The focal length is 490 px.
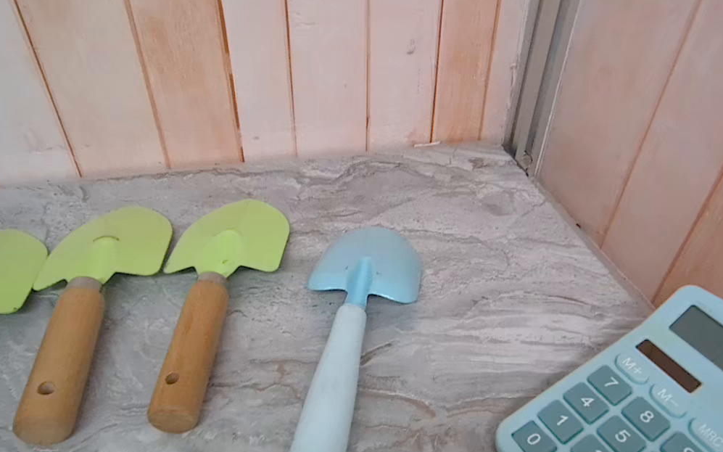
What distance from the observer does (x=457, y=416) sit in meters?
0.238

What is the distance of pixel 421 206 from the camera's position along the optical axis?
1.276ft

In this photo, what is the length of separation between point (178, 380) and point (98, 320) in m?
0.071

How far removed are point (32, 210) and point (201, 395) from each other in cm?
22.9

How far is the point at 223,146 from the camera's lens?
1.500 feet

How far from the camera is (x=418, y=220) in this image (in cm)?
37.5

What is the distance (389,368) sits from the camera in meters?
0.264

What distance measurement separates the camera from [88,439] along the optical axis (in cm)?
23.4

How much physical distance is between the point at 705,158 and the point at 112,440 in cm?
37.7

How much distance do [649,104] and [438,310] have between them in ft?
0.696

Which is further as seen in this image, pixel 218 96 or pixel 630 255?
pixel 218 96

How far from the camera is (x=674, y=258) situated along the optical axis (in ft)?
1.095

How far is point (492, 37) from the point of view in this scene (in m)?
0.443

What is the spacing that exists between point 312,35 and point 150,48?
123 millimetres

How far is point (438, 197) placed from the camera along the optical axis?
39.9cm

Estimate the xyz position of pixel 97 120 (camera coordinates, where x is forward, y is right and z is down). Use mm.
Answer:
(430, -210, -76)

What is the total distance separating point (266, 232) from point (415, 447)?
7.09 inches

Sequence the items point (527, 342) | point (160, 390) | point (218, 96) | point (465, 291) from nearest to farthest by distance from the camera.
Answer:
point (160, 390) → point (527, 342) → point (465, 291) → point (218, 96)

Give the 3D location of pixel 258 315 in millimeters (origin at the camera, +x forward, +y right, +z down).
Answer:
(298, -61, 52)

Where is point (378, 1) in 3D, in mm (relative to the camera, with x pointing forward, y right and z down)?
(418, 16, -165)

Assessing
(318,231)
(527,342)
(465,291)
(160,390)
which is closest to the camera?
(160,390)

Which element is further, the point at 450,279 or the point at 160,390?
the point at 450,279

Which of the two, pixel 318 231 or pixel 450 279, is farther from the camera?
pixel 318 231
